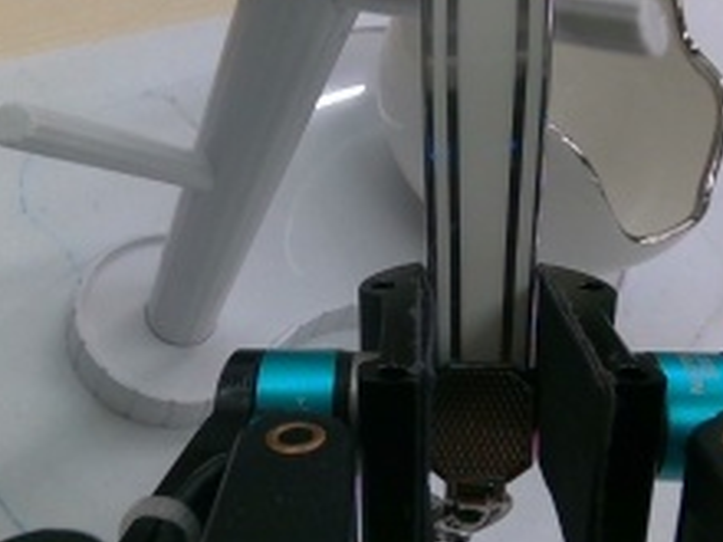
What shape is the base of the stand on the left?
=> The base is a flat, round disc.
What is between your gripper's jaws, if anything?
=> a striped strip with a brown textured end
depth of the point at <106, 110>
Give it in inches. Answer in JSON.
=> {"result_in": 10.2}
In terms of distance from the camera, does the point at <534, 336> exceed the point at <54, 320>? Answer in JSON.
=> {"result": false}
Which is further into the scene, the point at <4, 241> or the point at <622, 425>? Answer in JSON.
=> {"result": "point at <4, 241>"}
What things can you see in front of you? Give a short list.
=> white stand with pegs, white dish with silver rim, striped white strip, black gripper
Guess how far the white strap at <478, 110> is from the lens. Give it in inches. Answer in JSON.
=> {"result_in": 3.1}
